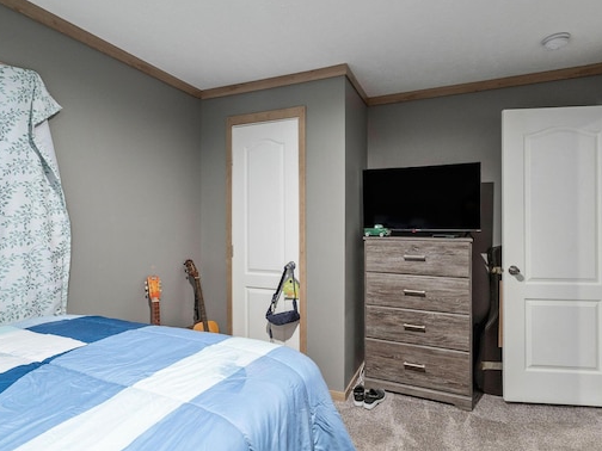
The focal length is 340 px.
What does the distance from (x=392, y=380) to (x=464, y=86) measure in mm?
2478

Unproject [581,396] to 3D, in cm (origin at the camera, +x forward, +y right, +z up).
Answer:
(220, 199, -122)

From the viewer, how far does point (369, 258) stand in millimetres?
2606

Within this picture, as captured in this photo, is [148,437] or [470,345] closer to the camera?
[148,437]

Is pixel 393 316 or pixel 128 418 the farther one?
pixel 393 316

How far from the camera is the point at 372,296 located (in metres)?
2.59

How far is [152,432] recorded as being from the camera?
78 centimetres

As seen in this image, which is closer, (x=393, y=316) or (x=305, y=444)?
(x=305, y=444)

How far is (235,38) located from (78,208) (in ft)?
4.79

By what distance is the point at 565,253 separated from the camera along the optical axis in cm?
225

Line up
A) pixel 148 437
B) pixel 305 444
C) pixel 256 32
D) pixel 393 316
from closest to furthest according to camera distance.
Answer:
pixel 148 437 → pixel 305 444 → pixel 256 32 → pixel 393 316

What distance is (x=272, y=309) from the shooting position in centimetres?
273

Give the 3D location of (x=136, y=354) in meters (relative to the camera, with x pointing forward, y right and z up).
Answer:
(1.27, -0.59, -0.47)

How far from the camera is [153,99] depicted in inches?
107

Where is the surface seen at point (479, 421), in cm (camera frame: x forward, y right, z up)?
(211, 119, -130)

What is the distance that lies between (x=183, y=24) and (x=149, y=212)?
134 centimetres

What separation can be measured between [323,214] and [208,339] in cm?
142

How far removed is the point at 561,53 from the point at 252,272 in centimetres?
284

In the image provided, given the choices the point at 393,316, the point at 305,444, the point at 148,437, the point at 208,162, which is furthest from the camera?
the point at 208,162

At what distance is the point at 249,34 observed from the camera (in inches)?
84.7

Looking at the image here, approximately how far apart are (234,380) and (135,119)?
2218 millimetres

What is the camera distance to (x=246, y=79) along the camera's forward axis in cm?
282

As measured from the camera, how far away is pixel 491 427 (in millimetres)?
2038
